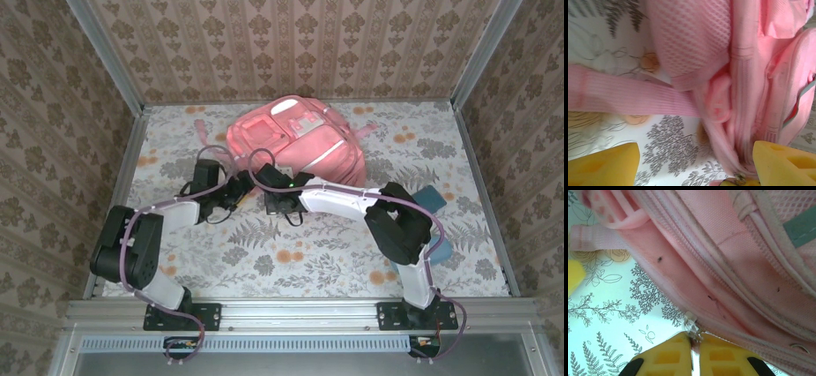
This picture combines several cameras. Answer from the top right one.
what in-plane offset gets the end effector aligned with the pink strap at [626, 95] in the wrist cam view 5.2 cm left; 2.1 cm up
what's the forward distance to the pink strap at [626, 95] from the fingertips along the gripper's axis 3.2 cm
